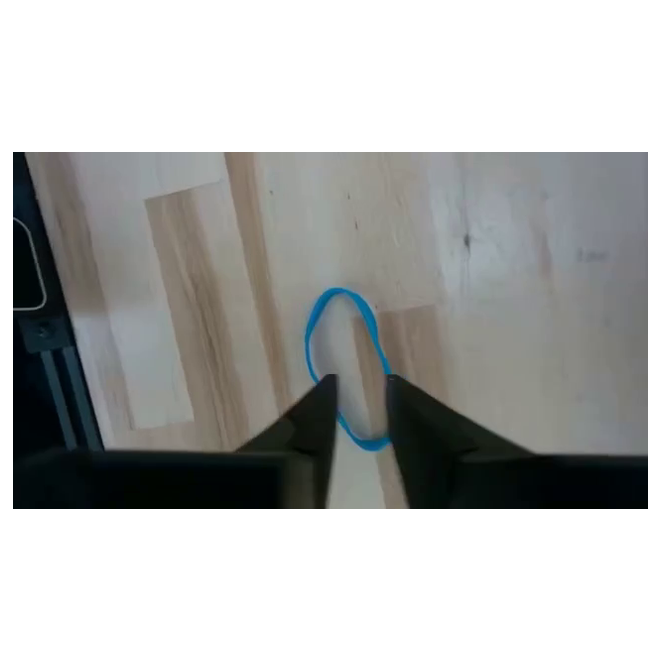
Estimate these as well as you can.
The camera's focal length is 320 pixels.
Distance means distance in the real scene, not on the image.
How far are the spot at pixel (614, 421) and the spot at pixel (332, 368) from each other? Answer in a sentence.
The Euclidean distance from the spot at pixel (614, 421) to the spot at pixel (332, 368) measures 129 millimetres.
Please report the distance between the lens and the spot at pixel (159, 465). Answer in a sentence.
Looking through the camera, the spot at pixel (159, 465) is about 34 millimetres away.
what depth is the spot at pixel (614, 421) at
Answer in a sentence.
Seen from the camera, the spot at pixel (614, 421) lies at a depth of 143 millimetres.
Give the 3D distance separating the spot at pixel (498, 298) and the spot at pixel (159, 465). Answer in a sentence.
The straight-line distance between the spot at pixel (498, 298) and the spot at pixel (159, 465) is 145 millimetres.
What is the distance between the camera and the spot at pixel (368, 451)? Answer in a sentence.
The camera is separated from the spot at pixel (368, 451) by 156 millimetres.
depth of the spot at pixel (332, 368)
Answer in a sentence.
The z-distance from the camera to the spot at pixel (332, 368) is 154 millimetres.
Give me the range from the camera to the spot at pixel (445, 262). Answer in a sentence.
In camera coordinates, the spot at pixel (445, 262) has a depth of 143 millimetres.
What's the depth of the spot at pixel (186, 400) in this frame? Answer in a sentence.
The depth at the spot at pixel (186, 400) is 163 millimetres.
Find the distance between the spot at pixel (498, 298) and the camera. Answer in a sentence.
The spot at pixel (498, 298) sits 142 millimetres from the camera.
